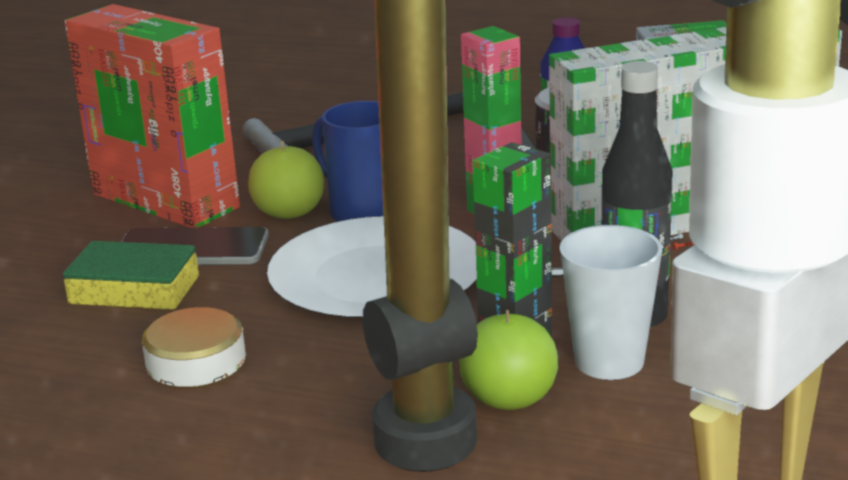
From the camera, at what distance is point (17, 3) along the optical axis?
2.237 meters

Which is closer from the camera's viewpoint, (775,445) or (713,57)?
(775,445)

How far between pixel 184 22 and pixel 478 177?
1.501 feet

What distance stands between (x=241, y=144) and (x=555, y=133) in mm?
459

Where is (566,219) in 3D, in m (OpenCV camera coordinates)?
(0.139, -0.020, 1.366)

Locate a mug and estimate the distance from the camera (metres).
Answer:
(351,159), 1.411 metres

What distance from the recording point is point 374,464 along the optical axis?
1.068m

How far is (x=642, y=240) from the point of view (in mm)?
1161

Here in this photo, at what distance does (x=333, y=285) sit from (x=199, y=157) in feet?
0.729

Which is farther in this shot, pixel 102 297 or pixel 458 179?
pixel 458 179

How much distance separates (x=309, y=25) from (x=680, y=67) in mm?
865

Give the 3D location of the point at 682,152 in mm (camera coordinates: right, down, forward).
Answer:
(249, -84, 1355)

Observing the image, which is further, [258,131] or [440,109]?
[258,131]

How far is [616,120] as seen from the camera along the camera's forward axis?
1318 millimetres

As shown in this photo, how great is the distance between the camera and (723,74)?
622 millimetres

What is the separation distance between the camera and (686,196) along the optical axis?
137.8 cm

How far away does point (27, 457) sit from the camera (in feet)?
3.602

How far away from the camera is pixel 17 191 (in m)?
1.565
